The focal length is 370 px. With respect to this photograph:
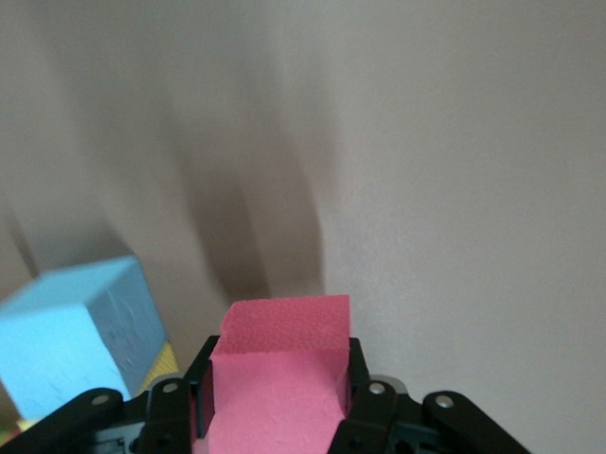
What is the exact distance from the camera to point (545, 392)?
0.269m

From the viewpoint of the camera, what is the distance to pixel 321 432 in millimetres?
138

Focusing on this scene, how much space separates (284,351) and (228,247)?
0.355 feet

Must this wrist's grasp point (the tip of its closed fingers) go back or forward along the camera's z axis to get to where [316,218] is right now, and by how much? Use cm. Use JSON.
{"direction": "forward", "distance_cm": 5.8}

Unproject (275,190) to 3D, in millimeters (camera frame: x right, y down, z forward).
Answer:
(-18, -24, 217)

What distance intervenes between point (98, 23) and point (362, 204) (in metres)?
0.171

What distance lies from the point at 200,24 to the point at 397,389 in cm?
19.3

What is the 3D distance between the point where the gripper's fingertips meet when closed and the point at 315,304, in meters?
0.033

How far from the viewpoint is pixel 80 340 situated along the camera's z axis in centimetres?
18.3

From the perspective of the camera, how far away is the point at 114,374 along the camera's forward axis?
0.191 metres

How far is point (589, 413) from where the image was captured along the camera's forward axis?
0.276 meters

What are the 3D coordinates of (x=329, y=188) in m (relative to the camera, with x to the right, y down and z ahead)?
(0.014, -0.025, 0.217)

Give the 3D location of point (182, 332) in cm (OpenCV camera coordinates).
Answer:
(-8.3, 6.8, 24.6)

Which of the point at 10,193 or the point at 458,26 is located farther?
the point at 10,193

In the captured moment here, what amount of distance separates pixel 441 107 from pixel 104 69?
184 mm

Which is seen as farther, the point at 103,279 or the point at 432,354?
the point at 432,354

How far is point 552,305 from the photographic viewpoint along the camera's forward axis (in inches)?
9.68

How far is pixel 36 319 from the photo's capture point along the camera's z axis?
7.02 inches

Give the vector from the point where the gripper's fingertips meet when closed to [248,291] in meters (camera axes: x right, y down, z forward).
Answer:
(-0.027, -0.023, 0.073)

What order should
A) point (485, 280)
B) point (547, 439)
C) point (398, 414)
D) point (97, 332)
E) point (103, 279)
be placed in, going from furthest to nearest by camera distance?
point (547, 439), point (485, 280), point (103, 279), point (97, 332), point (398, 414)

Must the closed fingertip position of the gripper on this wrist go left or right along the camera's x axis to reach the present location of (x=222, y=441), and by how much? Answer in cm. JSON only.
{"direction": "left", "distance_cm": 2.1}

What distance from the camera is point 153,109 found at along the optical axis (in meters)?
0.201

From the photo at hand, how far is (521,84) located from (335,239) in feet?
0.445

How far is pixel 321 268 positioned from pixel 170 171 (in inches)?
4.23

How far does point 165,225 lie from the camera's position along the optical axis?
8.74 inches

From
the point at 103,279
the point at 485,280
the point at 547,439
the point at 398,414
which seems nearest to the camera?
the point at 398,414

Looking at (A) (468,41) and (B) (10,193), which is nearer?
(A) (468,41)
